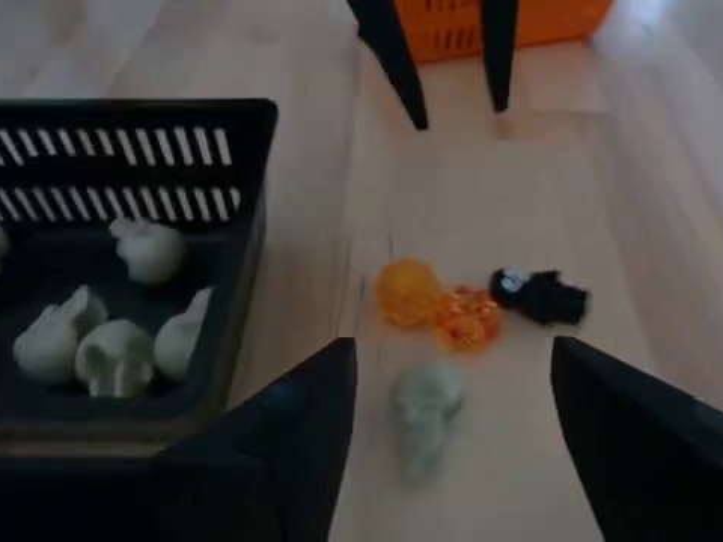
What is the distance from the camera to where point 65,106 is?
0.575 feet

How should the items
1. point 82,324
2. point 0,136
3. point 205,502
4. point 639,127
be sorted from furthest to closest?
1. point 639,127
2. point 0,136
3. point 82,324
4. point 205,502

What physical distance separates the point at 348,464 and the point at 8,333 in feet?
0.420

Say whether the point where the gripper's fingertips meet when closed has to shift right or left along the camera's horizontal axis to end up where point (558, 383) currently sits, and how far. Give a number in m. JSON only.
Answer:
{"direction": "right", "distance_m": 0.020}

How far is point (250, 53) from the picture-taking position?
30.2 cm

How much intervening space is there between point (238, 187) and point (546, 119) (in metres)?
0.160

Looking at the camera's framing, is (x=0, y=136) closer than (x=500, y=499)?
No

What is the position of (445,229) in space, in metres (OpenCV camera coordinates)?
(0.035, -0.017, 0.202)

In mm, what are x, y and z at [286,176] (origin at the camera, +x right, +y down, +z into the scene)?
(-33, -43, 228)

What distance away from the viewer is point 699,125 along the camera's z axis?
0.782ft

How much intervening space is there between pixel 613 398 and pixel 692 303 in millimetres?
126

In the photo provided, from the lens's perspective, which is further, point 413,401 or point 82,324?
point 82,324

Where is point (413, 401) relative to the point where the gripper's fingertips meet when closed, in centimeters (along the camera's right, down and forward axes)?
(-0.5, 1.8, 3.2)

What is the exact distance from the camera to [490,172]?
8.78 inches

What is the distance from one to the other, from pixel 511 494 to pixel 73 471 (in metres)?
0.127

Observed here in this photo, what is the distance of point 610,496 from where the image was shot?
7.7 centimetres

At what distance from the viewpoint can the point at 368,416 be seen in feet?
0.504

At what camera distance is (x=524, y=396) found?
6.04 inches

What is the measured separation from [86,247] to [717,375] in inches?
9.30

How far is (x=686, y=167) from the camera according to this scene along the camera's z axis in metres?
0.218

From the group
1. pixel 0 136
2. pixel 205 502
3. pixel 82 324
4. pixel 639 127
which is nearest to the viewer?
pixel 205 502

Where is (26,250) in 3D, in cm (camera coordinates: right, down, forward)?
(-13.1, -0.8, 20.4)

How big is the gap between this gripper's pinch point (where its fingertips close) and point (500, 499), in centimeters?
5.6

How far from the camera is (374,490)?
0.139 m

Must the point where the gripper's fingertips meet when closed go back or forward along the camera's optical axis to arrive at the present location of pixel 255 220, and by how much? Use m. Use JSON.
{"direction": "forward", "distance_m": 0.042}

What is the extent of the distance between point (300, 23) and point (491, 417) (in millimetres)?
284

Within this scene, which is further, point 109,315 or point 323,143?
point 323,143
